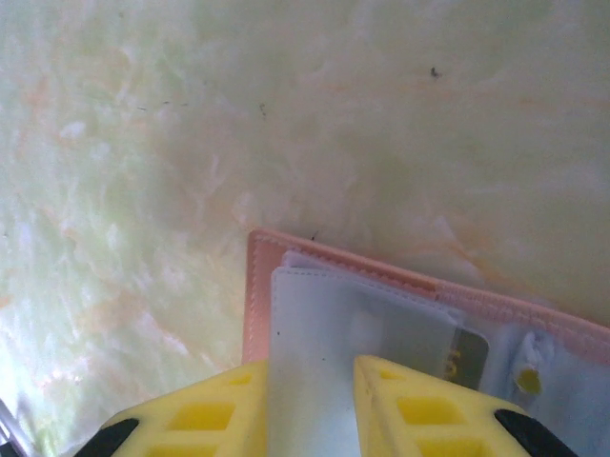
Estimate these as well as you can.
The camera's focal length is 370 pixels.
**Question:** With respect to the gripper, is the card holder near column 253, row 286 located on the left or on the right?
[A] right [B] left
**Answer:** B

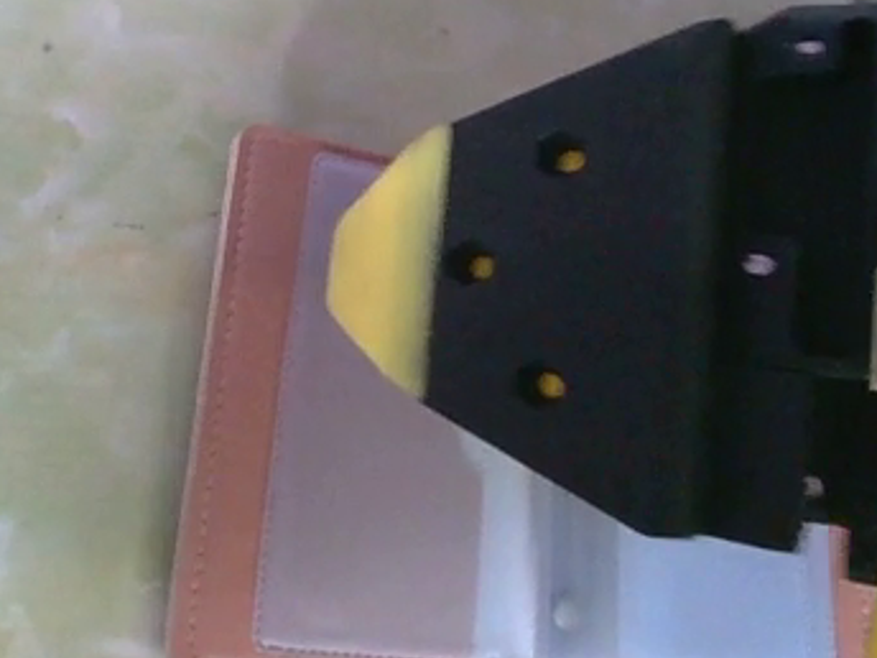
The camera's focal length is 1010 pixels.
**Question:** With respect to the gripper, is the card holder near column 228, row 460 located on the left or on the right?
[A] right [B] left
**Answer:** B

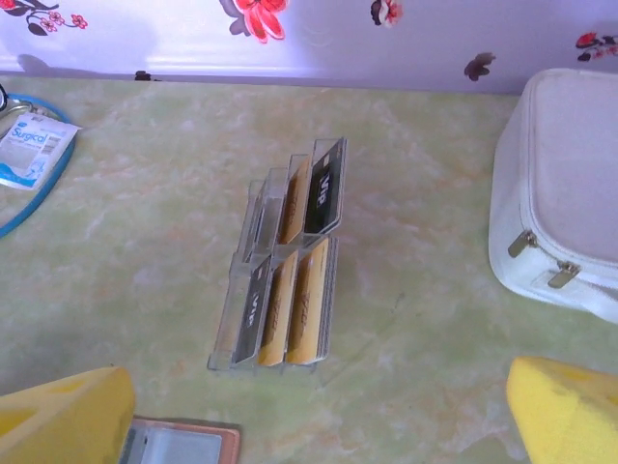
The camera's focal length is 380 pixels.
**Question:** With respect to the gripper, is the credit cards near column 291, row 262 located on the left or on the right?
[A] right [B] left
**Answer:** B

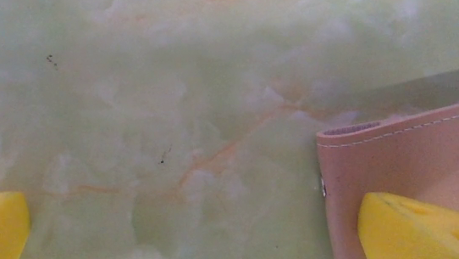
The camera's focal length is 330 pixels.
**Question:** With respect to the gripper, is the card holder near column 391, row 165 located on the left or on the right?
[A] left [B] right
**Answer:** B

